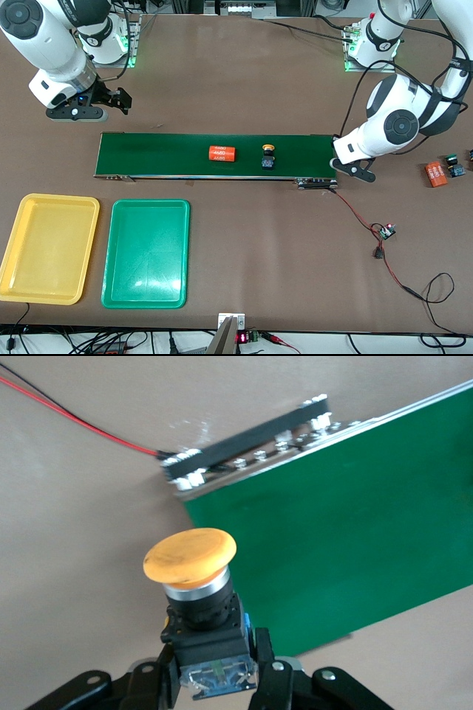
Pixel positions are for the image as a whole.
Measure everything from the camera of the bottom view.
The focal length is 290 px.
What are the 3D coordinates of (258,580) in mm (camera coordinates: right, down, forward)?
(14, 32, 206)

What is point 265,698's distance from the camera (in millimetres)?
90

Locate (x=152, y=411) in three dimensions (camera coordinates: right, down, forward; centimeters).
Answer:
(-6.7, -9.8, 22.2)

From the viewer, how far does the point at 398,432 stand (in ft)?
0.590

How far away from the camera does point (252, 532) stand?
0.193 m

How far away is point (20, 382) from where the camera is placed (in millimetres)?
205

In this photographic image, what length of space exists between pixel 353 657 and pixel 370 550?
189 millimetres

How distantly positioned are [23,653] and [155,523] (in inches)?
7.52

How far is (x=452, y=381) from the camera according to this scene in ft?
0.791

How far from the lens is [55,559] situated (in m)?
0.252

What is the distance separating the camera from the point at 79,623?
0.277m

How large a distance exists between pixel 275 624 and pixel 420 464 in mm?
153

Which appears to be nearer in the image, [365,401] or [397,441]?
[397,441]

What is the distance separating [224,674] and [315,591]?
108 mm

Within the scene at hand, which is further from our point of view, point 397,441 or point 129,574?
point 129,574

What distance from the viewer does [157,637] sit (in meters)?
0.293

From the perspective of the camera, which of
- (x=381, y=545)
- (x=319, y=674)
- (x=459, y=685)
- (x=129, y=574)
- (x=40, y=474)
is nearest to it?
(x=319, y=674)
